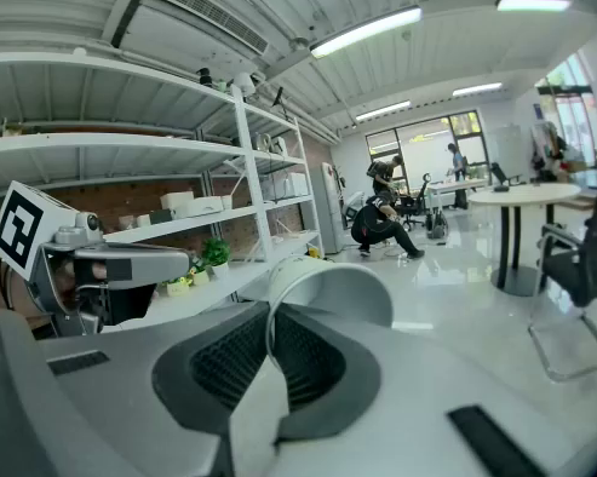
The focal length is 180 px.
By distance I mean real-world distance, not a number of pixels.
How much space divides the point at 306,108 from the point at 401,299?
3.71 metres

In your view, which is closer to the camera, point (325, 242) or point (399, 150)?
point (325, 242)

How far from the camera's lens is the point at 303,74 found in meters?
2.14

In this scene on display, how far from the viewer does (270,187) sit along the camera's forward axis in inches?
72.55

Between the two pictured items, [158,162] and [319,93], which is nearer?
[158,162]

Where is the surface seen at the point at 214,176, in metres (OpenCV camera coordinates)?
(-0.804, -0.599, 1.579)

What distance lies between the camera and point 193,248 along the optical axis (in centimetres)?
141.2

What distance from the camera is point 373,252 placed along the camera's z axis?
2.75 m

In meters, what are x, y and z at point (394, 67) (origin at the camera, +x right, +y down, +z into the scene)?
(1.710, -2.721, 2.124)

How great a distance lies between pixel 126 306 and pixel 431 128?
6173 millimetres

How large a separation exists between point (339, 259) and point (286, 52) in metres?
2.93

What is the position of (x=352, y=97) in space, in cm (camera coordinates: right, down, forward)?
(119.8, -278.8, 303.7)

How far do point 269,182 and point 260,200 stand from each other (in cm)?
66.0

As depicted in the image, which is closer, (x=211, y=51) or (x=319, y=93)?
(x=211, y=51)

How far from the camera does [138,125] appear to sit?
897 mm

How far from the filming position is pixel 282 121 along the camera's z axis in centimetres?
163.4

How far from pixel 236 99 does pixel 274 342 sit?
1526 millimetres

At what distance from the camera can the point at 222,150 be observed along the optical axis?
0.98 metres

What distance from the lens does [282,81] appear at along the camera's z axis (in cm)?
220.3

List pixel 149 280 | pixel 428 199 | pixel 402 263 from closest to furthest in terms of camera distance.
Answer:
pixel 149 280 → pixel 402 263 → pixel 428 199

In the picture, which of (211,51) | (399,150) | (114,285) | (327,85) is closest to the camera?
(114,285)

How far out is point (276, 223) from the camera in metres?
2.47

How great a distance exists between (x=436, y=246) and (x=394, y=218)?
2.765 ft
